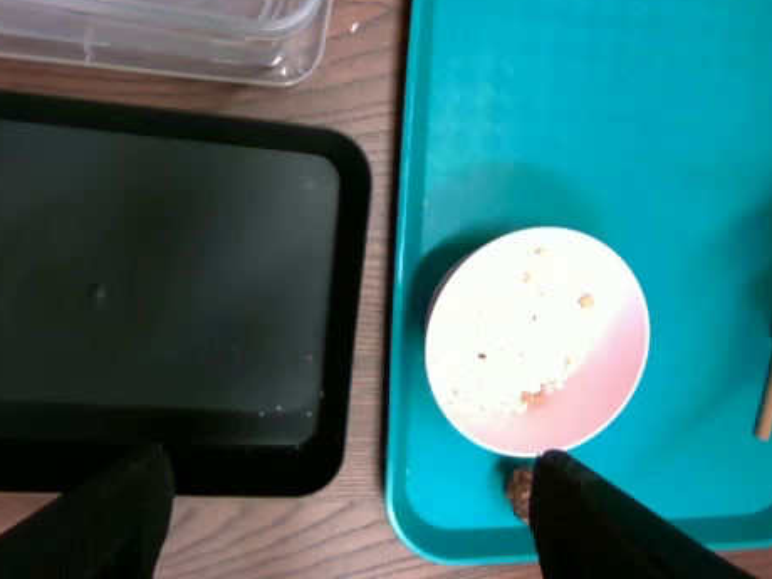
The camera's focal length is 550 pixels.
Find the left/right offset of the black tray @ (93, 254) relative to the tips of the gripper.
left: 5 inches
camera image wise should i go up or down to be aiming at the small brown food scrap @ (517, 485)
down
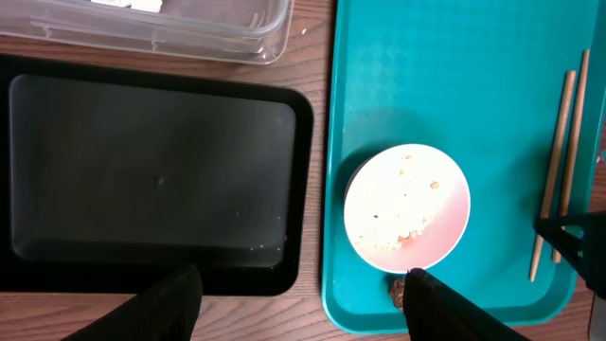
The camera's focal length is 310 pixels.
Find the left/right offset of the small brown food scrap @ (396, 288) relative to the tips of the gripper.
right: 4 inches
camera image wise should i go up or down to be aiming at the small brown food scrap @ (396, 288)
down
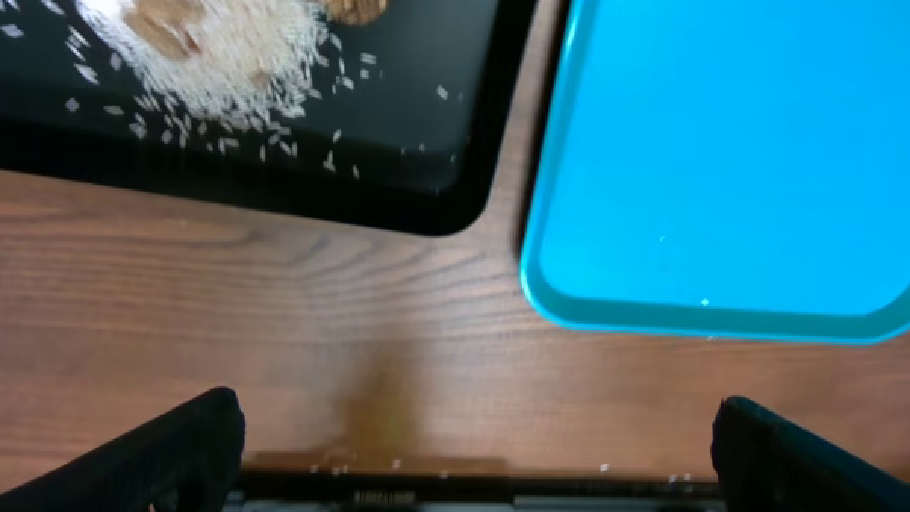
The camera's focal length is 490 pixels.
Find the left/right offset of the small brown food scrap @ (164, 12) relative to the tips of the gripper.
left: 5 inches
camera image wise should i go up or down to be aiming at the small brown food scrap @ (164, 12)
up
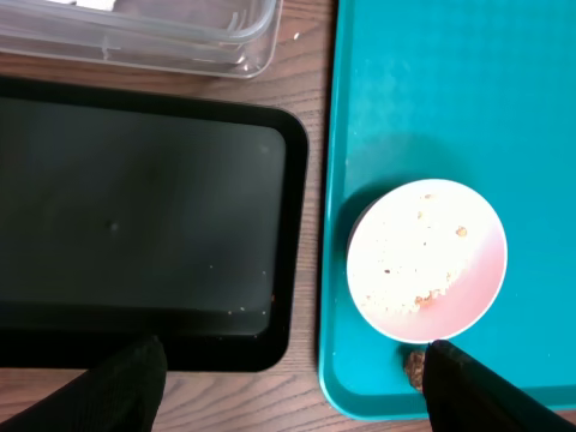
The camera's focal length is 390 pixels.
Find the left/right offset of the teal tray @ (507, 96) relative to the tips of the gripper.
right: 7 inches
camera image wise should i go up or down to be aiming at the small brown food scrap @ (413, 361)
down
